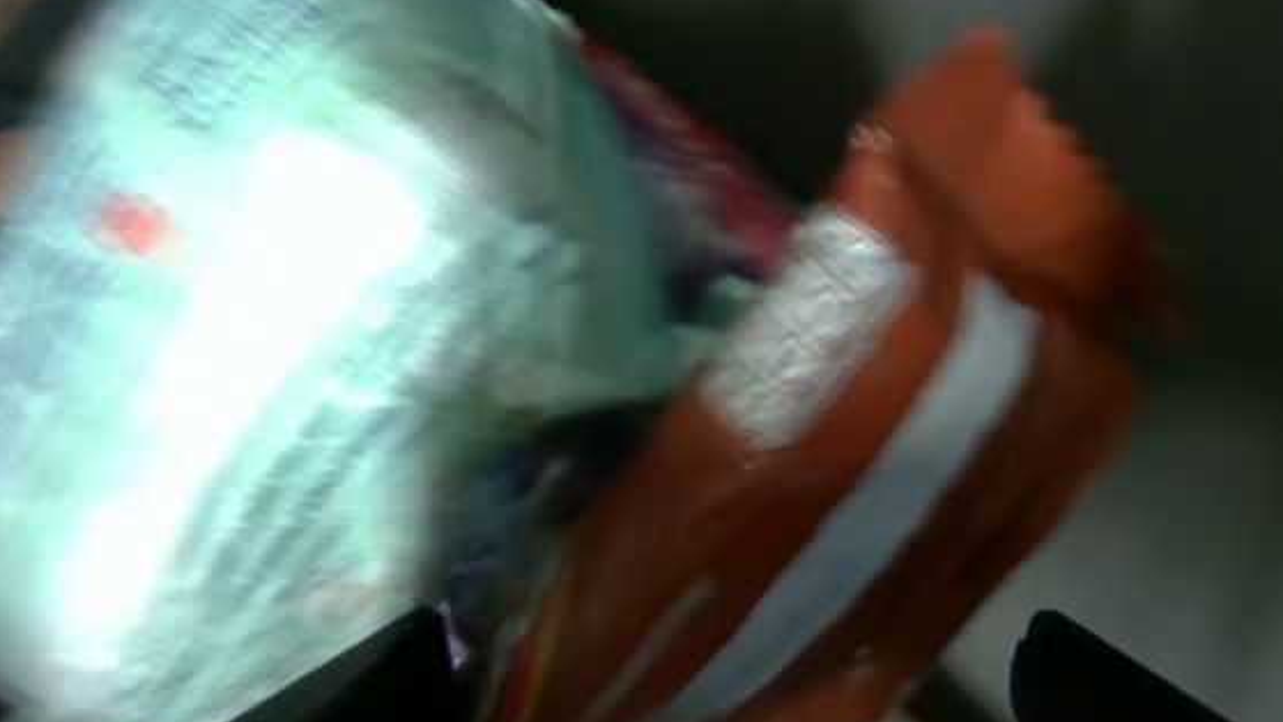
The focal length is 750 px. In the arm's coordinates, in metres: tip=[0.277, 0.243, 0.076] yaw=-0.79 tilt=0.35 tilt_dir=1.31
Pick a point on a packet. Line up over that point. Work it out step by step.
Packet: at (877, 447)
Where the gripper would land: (725, 652)
Gap right in the picture ≈ 0.018 m
Gap up in the picture ≈ 0.030 m
Picture right, in the arm's axes = (cos(yaw), sin(yaw)) = (cos(-0.79), sin(-0.79)) = (0.704, -0.710)
Picture up, in the arm's axes = (-sin(yaw), cos(yaw)) = (0.710, 0.704)
Move = gap right × picture right + gap up × picture up = 0.018 × (0.704, -0.710) + 0.030 × (0.710, 0.704) = (0.034, 0.008) m
New position = tip + move = (0.277, 0.243) + (0.034, 0.008) = (0.311, 0.251) m
Length of the move = √(0.034² + 0.008²) = 0.035 m
Lined up to begin with (within 0.02 m)? 0.035 ≥ 0.02, so no
